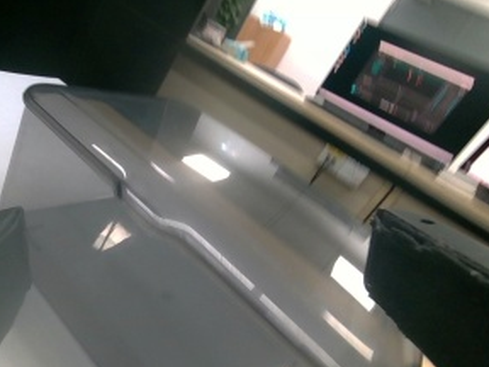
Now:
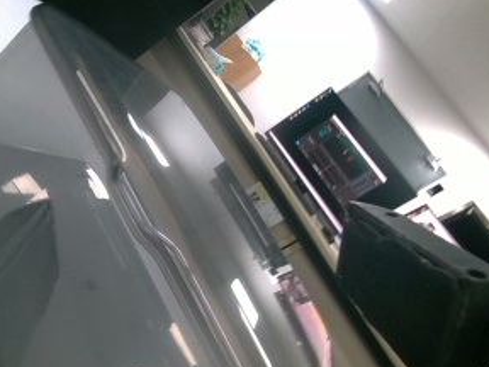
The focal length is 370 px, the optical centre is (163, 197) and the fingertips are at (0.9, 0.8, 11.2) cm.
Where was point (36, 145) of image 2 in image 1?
[77, 196]
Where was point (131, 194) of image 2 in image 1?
[136, 201]
